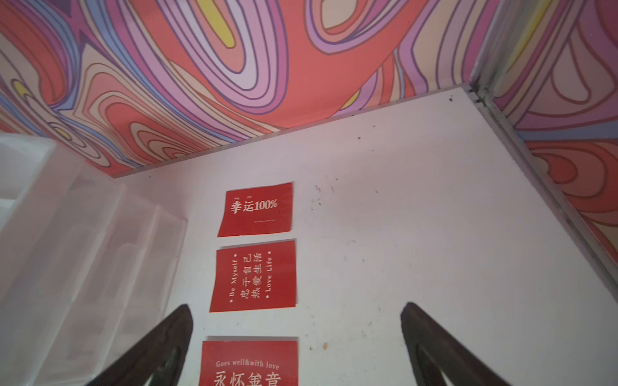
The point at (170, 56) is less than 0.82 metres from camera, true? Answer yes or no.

Yes

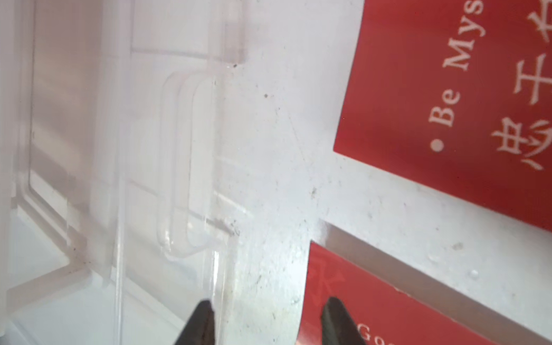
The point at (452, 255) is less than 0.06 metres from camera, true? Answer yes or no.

No

